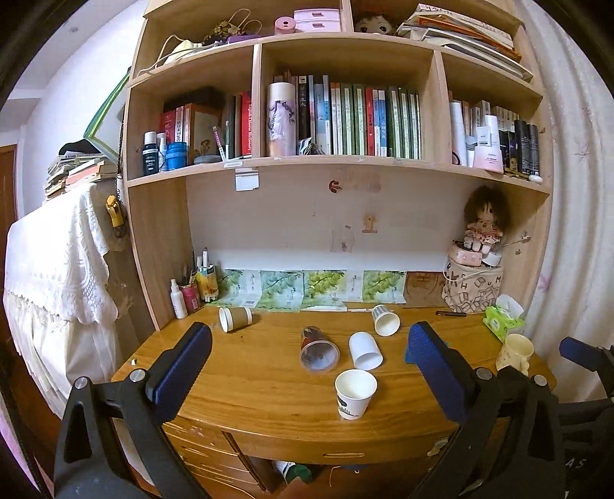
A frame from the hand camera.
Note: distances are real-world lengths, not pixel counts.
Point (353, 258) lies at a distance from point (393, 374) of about 42.2cm.
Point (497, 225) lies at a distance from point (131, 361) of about 118.0cm.
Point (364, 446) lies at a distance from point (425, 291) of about 62.3cm.
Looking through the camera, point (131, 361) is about 46.2cm away.
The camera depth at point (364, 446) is 32.6cm.
